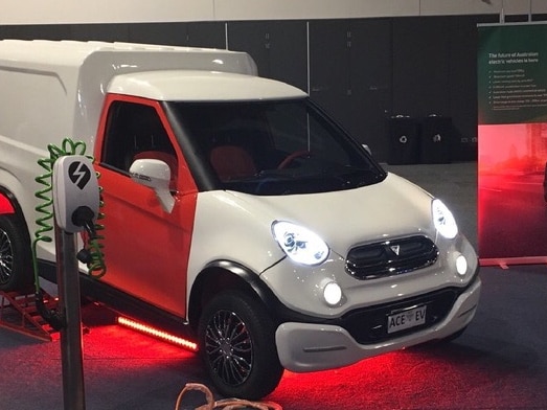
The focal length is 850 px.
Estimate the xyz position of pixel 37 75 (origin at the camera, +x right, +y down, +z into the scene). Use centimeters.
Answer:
(-146, -80, 521)

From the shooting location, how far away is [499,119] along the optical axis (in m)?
6.75

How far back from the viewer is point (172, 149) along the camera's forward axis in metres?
4.61

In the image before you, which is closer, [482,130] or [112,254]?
[112,254]

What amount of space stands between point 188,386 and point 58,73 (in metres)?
2.14

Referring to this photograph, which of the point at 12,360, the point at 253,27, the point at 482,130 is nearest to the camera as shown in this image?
the point at 12,360

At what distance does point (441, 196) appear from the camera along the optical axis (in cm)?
1052

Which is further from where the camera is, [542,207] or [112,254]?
[542,207]

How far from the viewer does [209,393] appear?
3879mm

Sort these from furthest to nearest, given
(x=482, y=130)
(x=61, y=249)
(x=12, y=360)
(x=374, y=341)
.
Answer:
(x=482, y=130), (x=12, y=360), (x=374, y=341), (x=61, y=249)

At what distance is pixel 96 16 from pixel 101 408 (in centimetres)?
1084

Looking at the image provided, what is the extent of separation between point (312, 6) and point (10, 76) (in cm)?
910

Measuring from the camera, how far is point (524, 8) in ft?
46.2

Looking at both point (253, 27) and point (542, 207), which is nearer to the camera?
point (542, 207)

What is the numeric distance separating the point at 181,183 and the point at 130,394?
111 centimetres

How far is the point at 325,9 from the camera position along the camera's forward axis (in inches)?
550

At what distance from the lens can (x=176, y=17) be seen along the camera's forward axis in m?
14.0

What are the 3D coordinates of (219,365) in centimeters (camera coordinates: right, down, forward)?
(-27, 81, 426)

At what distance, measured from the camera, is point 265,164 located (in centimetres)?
493

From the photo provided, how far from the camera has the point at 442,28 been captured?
14.0 m

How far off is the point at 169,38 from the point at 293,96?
9.41 meters

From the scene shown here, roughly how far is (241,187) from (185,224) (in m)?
0.34

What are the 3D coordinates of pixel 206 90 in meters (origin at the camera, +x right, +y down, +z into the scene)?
(-0.37, -0.63, 4.71)
